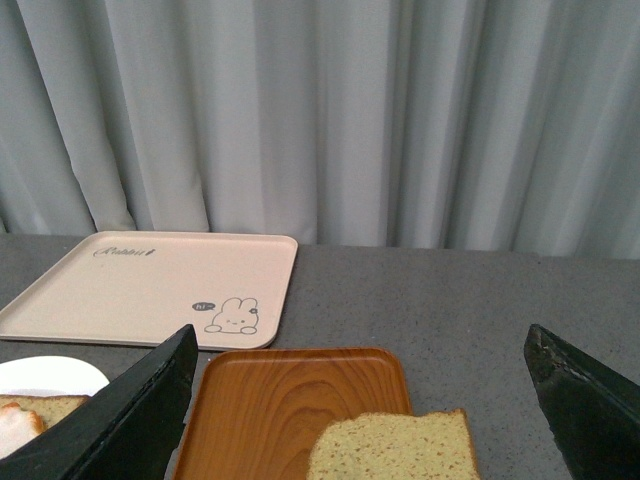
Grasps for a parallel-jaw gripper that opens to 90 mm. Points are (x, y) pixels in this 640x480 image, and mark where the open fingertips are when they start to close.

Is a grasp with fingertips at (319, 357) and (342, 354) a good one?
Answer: No

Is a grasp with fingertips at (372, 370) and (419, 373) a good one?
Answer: Yes

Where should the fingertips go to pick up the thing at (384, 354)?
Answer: [[317, 365], [326, 347]]

